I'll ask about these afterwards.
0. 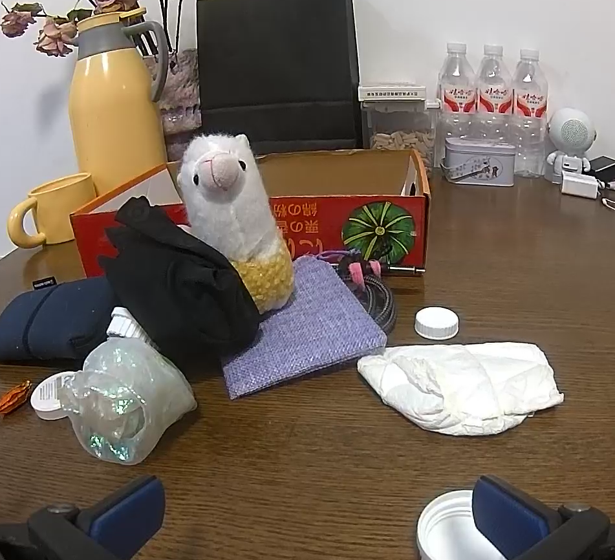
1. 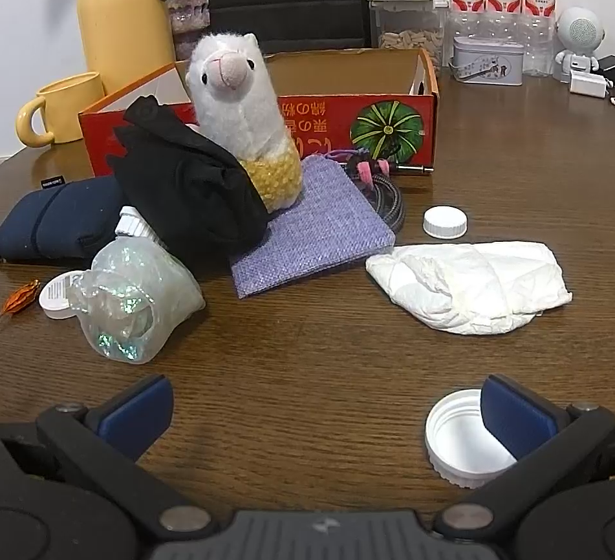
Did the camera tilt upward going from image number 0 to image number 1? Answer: no
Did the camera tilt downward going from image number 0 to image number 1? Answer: yes
